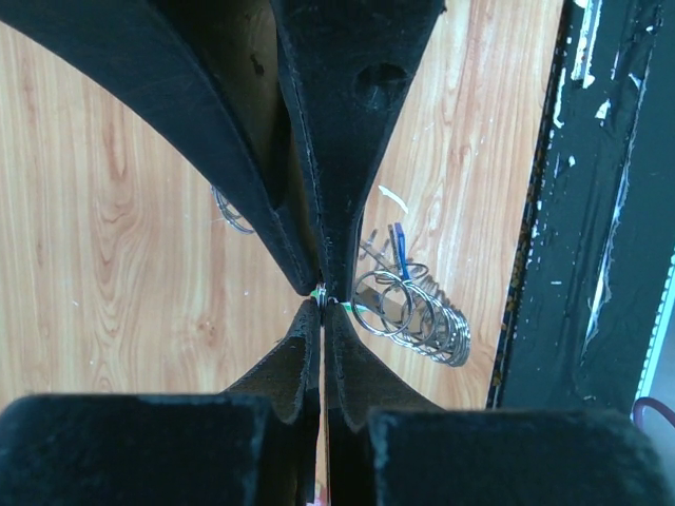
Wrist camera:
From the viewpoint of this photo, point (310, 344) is 10.5 cm away.
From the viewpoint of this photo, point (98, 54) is 6.0 cm away.
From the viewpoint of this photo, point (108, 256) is 42.9 cm away.
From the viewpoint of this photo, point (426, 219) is 40.0 cm away.
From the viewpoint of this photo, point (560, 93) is 37.0 cm away.
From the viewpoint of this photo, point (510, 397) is 43.2 cm away.
